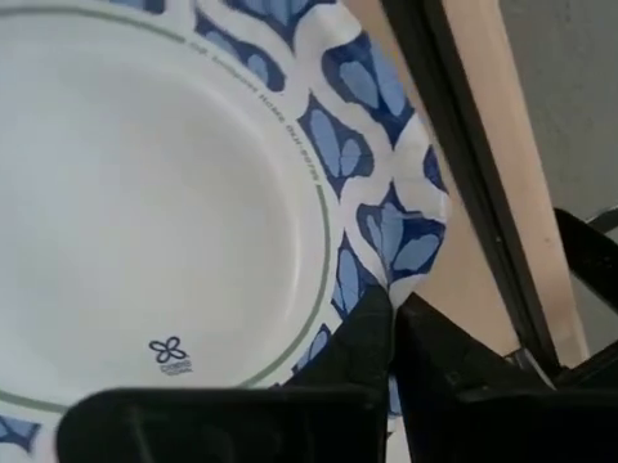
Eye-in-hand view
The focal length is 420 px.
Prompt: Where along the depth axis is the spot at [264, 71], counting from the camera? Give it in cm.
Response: 12.3 centimetres

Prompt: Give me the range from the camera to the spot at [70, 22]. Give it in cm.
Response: 10.9 centimetres

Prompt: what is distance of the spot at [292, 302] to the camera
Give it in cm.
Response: 15.3 centimetres

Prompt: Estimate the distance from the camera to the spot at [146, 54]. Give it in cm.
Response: 11.5 centimetres

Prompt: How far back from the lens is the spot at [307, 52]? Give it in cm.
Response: 12.0 centimetres

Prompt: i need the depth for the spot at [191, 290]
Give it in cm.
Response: 14.8 centimetres

